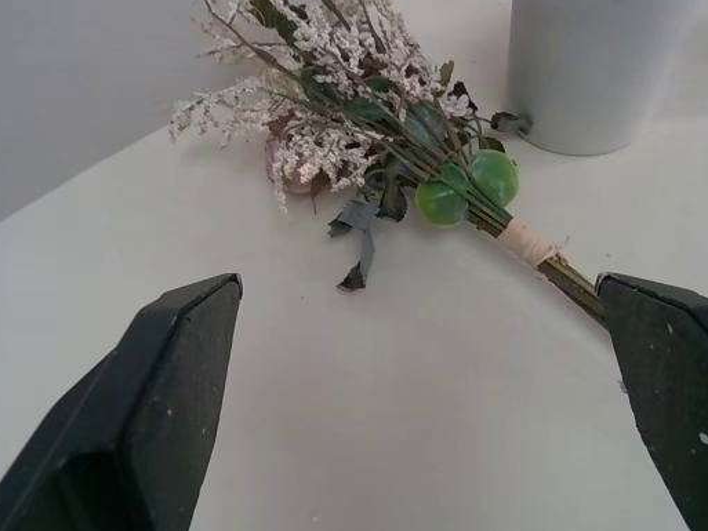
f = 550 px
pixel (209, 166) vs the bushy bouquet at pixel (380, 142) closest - the bushy bouquet at pixel (380, 142)
